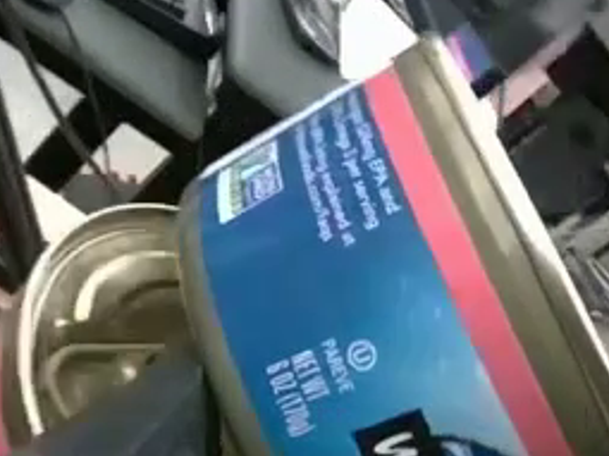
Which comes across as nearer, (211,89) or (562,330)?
(562,330)

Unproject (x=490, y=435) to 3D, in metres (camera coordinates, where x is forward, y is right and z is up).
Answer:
(0.089, 0.022, -0.024)

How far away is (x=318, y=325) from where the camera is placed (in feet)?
0.30

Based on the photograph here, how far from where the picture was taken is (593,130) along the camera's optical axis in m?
0.23

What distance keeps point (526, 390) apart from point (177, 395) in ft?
0.13

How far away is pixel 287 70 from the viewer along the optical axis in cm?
83.9

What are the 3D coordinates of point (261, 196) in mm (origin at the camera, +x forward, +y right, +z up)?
(101, -5, 4)

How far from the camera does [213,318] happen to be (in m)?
0.10

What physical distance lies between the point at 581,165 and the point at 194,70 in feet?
2.10

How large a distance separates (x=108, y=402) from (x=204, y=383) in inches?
0.64

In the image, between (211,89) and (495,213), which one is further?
(211,89)

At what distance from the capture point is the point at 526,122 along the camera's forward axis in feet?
0.80

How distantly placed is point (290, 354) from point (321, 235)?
15mm

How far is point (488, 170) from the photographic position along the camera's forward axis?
0.09 metres

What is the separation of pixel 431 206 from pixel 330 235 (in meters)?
0.01

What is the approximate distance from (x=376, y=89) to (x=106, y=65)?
0.67m

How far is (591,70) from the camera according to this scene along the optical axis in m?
0.23

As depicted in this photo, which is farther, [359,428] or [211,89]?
[211,89]

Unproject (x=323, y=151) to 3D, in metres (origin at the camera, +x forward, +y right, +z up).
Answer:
(0.100, 0.003, 0.010)

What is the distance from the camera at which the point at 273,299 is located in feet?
0.31

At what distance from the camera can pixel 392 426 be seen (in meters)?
0.09
